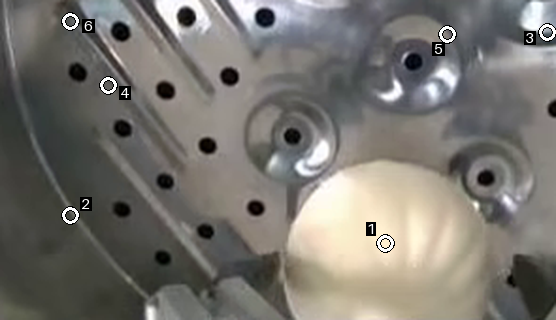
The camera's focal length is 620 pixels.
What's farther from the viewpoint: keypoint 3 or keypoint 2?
keypoint 2
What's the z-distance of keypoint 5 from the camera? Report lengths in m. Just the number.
0.203
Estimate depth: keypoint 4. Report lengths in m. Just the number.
0.231
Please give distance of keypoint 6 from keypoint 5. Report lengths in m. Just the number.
0.130
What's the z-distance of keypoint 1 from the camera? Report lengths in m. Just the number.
0.226
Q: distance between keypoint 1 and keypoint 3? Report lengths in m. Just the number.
0.094
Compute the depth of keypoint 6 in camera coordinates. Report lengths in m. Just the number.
0.223
